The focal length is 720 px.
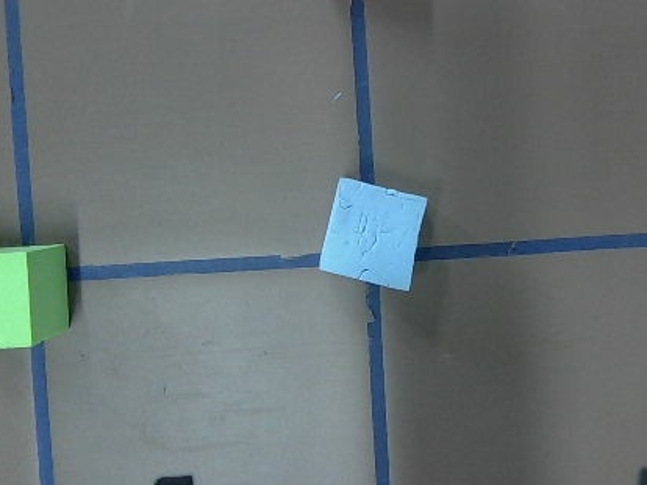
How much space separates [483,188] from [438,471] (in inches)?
8.08

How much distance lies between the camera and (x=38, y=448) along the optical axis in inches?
20.87

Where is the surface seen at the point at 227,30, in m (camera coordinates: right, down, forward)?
(-0.067, -0.148, 0.507)

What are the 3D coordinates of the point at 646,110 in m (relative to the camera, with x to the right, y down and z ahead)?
(0.227, -0.093, 0.499)

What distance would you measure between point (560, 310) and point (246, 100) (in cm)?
26.7

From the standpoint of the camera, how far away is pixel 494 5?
49.8cm

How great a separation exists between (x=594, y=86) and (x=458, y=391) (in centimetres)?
23.6

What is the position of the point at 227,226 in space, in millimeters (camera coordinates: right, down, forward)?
(-68, -12, 515)

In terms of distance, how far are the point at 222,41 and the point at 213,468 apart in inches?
11.92

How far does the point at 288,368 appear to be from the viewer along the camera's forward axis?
20.48 inches

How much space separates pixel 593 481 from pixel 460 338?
14.1 centimetres

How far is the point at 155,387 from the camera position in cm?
52.4

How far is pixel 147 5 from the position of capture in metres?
0.508

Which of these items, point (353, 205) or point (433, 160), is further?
point (433, 160)

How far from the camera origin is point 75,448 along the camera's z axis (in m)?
0.529

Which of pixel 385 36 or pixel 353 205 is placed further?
pixel 385 36

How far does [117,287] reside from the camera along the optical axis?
521 mm

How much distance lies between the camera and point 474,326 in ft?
1.683

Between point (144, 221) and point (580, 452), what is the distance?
0.352 meters

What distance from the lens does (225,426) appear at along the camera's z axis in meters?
0.524
